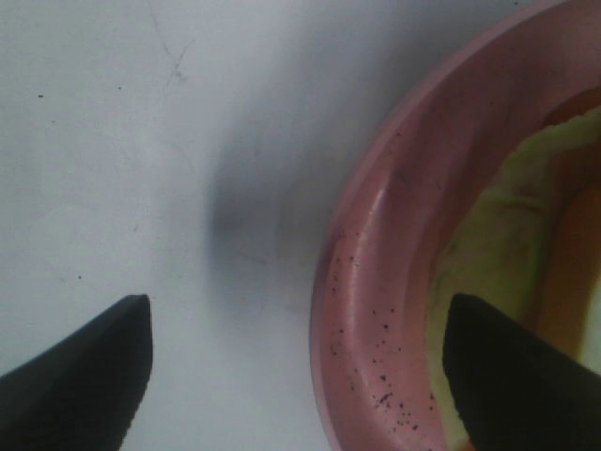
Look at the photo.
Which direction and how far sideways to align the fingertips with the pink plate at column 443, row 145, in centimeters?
right: 4.6 centimeters
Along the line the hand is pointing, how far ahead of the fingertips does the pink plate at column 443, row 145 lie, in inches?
~1.8 inches
